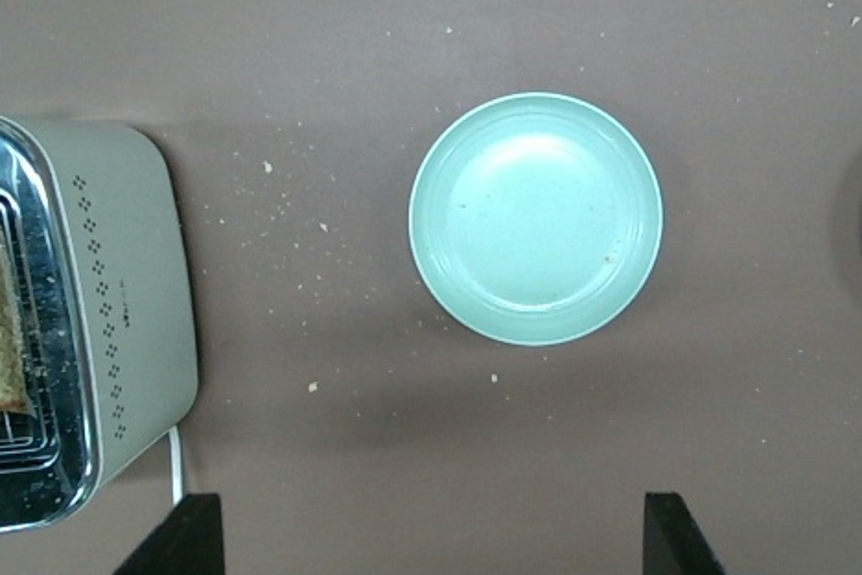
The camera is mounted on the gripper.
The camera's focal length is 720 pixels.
**Question:** TCP to the mint-green plate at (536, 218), side/vertical/depth components?
**Answer:** Right 5.4 cm, up 4.2 cm, forward 41.7 cm

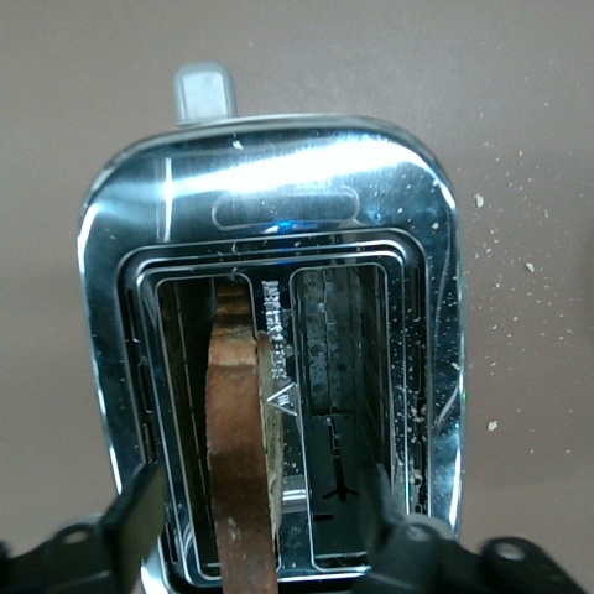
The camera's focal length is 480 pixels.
**Question:** TCP to the toast slice at (236, 410), side/vertical/depth components?
**Answer:** Left 0.7 cm, up 2.8 cm, back 0.6 cm

